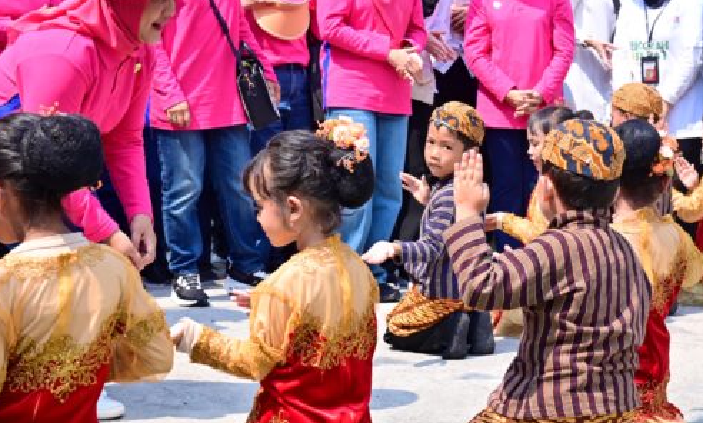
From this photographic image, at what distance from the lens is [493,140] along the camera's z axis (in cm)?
792

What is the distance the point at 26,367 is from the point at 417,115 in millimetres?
4879

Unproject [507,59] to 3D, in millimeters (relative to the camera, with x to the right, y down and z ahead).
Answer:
(844, -822, 7874)

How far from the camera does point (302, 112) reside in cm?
794

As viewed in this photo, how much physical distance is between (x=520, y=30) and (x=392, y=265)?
1.44m

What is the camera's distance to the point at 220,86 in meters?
7.14

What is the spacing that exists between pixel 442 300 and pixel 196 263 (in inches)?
65.2

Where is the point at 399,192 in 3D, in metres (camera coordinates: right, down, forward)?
(0.25, -0.10, 7.52)

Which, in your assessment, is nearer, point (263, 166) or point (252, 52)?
point (263, 166)

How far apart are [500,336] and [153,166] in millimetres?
2256

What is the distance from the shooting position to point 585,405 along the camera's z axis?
4252 millimetres

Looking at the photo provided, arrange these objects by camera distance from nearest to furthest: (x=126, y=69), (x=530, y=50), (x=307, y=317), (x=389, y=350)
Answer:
(x=307, y=317) < (x=126, y=69) < (x=389, y=350) < (x=530, y=50)

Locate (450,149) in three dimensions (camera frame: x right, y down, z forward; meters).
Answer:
(0.45, -0.28, 6.57)

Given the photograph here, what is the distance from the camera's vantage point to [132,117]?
490 cm

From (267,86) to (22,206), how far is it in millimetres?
3683

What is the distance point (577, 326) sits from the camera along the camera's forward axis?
427cm

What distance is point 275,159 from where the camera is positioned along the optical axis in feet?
13.5

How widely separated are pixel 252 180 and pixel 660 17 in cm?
468

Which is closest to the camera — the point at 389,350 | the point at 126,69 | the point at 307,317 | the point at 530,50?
the point at 307,317

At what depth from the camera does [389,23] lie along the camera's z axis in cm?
746

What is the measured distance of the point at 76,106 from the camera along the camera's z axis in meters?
4.46

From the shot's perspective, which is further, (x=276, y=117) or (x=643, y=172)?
(x=276, y=117)

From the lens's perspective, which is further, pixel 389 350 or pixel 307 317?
pixel 389 350
